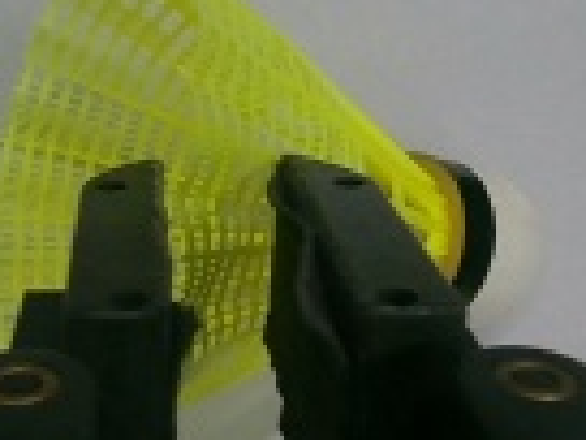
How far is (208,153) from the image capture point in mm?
125

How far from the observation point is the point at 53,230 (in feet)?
0.432

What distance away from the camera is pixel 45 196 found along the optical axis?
0.131 meters

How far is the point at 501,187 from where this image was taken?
0.453ft

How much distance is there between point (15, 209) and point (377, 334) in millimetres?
72

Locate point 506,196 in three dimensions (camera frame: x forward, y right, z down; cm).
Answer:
(13.7, 2.9, -0.3)

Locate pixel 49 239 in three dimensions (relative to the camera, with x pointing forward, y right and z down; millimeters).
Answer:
(132, -35, 3)

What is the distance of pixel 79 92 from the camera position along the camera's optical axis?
0.423 feet

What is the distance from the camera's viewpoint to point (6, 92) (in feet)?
0.481

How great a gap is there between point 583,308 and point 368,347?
106 mm

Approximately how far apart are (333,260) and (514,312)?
8.7cm

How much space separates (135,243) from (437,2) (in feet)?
0.355

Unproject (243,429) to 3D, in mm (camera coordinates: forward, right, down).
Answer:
(146, -8, 33)

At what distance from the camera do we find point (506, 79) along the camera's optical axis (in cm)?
18.4

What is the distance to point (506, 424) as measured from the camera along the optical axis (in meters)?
0.073

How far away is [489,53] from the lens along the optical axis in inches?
7.27

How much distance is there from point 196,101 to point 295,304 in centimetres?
4.0
